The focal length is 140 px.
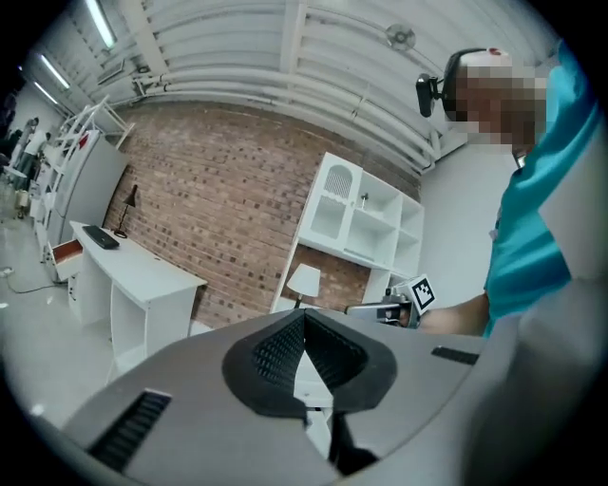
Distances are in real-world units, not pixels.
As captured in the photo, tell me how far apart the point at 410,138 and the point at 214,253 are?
1975 mm

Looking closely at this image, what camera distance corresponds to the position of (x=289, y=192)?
1140 mm

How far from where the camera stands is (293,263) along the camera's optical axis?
1.087 m

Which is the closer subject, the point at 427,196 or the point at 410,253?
the point at 410,253

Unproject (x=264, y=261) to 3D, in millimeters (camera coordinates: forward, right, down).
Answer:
(1060, -300, 143)

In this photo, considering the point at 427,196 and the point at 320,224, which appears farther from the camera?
the point at 427,196

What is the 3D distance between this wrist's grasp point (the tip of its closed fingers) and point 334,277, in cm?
107.7

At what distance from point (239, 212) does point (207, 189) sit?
14.34 inches

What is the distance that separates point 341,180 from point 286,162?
1.818ft

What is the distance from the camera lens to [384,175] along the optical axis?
1358 mm

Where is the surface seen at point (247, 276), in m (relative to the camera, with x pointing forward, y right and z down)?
(1.028, -0.428, 0.258)

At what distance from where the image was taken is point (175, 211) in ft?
3.149

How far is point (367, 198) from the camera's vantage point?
999mm

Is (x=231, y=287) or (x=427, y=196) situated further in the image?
(x=427, y=196)

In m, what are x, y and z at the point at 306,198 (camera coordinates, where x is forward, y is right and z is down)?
(1.159, 0.018, -0.365)

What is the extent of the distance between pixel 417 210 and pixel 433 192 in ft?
1.910

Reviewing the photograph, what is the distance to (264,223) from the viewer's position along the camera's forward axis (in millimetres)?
1084

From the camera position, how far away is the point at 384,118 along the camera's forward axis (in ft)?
3.000

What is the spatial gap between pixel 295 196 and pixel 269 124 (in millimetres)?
843

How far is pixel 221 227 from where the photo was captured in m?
1.024

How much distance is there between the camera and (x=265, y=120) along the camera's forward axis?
3.827 ft

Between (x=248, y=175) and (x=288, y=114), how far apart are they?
0.860 m

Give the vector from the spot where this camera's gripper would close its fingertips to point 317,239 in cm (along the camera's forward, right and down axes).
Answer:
(71.0, 7.0, -7.1)

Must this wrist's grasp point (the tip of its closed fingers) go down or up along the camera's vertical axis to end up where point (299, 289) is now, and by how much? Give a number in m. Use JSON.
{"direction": "down", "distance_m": 0.222}

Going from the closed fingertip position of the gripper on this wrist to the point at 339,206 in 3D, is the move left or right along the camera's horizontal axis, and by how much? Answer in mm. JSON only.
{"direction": "right", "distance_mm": 222}
